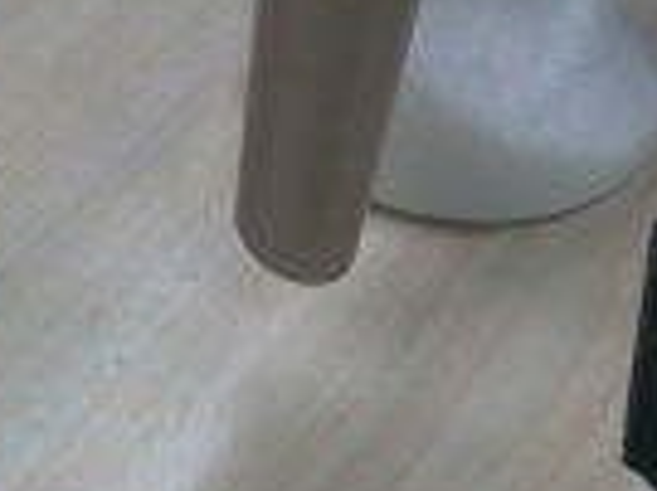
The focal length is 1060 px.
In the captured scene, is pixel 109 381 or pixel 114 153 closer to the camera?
pixel 109 381

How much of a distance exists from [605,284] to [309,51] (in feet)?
0.277

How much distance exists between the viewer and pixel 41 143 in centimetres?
18.8

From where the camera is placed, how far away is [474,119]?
16.5cm

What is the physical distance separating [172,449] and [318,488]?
0.072 ft

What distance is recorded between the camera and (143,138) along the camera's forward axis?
0.191 metres

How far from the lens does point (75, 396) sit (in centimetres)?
15.9

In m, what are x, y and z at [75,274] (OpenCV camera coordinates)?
(-0.042, 0.005, 0.172)

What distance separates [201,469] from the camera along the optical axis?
15.5 centimetres

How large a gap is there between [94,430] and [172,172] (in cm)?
5.2

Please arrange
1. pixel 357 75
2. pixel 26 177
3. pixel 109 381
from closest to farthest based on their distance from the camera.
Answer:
pixel 357 75 < pixel 109 381 < pixel 26 177

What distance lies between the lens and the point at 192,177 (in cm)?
18.7

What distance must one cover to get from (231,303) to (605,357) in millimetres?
60

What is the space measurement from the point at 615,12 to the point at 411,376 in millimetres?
61

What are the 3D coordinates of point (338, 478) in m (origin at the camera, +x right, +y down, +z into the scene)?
(0.001, 0.034, 0.157)

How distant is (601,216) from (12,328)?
0.102 metres

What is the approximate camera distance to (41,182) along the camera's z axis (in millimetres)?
183

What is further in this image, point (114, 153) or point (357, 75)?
point (114, 153)

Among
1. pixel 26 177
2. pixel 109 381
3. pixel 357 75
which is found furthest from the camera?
pixel 26 177

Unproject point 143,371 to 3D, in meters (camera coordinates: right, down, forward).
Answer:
(-0.029, 0.020, 0.163)

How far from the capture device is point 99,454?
0.154m

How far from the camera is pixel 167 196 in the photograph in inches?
7.24
